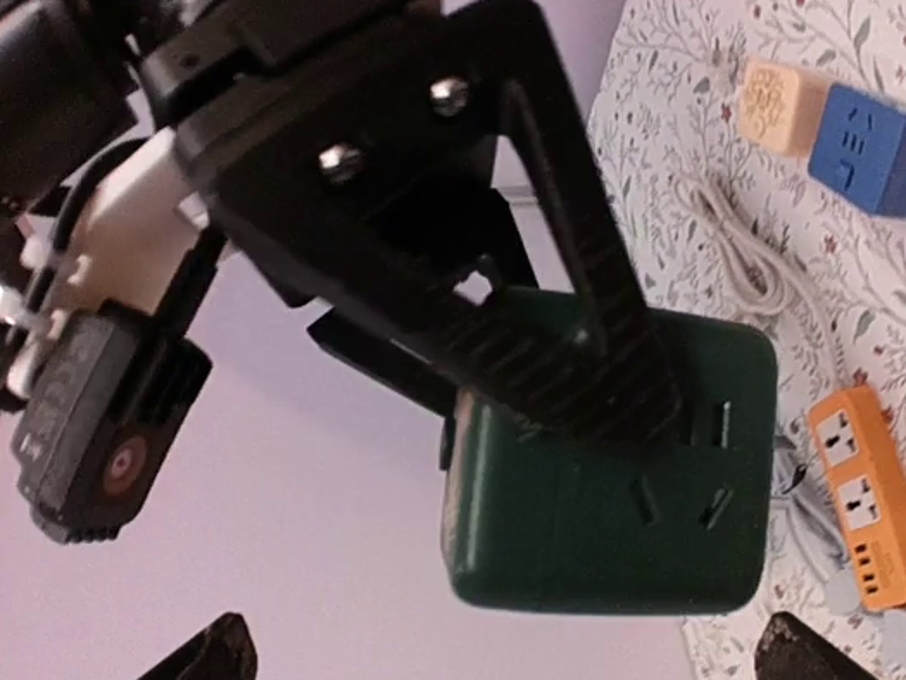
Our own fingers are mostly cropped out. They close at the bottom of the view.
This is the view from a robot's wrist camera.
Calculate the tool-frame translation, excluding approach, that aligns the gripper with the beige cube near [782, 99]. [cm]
16.8 cm to the right, then 9.8 cm up
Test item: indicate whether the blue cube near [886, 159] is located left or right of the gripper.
right
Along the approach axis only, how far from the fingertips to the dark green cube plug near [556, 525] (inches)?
0.4 in
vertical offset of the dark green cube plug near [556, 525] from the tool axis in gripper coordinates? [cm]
2.2 cm up
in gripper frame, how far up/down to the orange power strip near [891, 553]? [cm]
16.9 cm down
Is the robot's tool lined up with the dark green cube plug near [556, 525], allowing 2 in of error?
yes
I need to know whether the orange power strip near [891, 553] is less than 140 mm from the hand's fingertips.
no
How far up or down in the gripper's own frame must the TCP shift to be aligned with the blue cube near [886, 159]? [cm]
7.4 cm up
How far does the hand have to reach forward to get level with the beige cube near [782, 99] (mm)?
284 mm
